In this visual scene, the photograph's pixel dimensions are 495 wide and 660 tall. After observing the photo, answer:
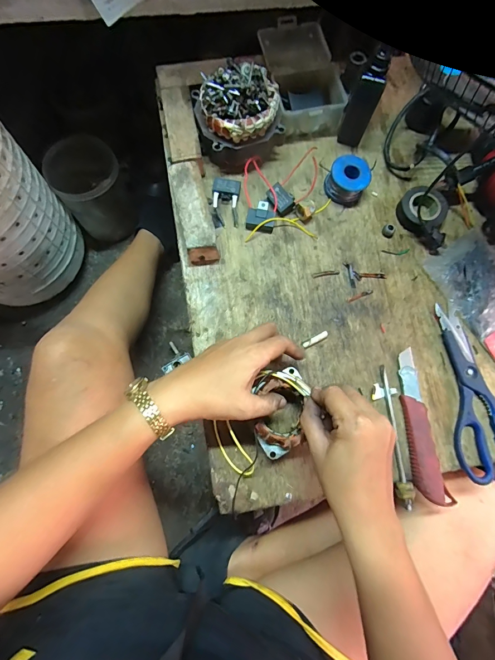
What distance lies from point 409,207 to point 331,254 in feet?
0.40

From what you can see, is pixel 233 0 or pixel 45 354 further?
pixel 233 0

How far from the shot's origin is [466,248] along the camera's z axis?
44.1cm

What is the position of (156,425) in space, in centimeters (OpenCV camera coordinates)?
(-7.7, 8.1, 28.5)

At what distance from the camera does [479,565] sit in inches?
15.35

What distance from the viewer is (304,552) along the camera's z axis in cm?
45.9

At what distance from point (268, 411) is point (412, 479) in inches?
7.63

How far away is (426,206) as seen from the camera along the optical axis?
45.8 centimetres

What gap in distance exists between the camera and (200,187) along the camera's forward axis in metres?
0.42

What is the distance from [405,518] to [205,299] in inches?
14.21

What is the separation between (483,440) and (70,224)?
76.2 cm

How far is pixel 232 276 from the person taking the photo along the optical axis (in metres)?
0.43

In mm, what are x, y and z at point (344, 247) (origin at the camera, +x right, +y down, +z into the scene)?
(128, -110, 442)

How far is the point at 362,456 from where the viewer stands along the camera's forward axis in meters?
0.27

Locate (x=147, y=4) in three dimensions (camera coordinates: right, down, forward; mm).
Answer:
(-131, -430, 441)

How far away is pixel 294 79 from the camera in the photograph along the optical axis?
45.3 cm

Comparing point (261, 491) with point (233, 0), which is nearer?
point (261, 491)

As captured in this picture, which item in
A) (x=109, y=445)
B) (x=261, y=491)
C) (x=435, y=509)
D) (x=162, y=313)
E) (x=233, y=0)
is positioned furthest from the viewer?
(x=162, y=313)

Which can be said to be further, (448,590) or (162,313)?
(162,313)

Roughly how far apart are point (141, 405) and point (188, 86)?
43.2 cm

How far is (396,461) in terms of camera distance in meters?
0.38

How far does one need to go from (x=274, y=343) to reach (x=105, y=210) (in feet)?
1.92

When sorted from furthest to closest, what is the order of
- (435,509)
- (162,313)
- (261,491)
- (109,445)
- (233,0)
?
(162,313), (233,0), (435,509), (261,491), (109,445)
